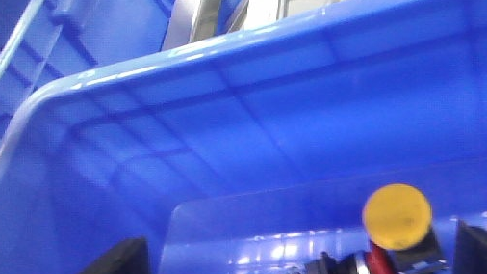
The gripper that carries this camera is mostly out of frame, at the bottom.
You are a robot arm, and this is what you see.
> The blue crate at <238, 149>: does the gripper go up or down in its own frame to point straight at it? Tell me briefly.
You'd move down.
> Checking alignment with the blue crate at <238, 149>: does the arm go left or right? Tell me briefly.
Left, as far as I can tell.
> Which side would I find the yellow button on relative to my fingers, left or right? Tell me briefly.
Right, judging by the image.
